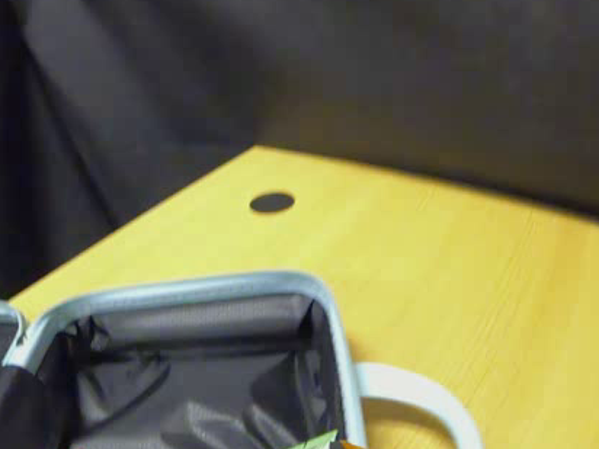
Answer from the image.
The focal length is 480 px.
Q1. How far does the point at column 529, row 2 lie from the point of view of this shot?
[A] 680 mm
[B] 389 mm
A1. B

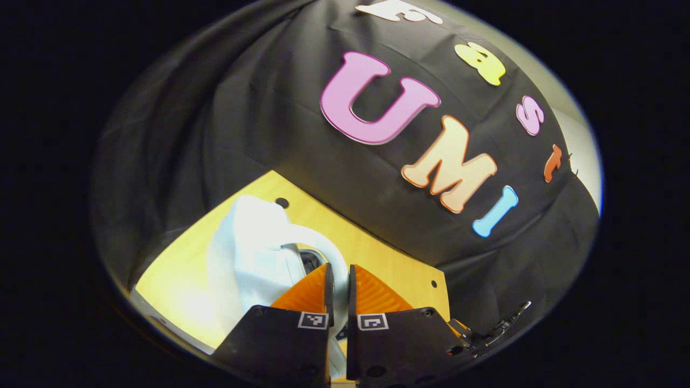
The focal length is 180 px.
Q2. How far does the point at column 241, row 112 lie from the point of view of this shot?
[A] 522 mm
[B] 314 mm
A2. A

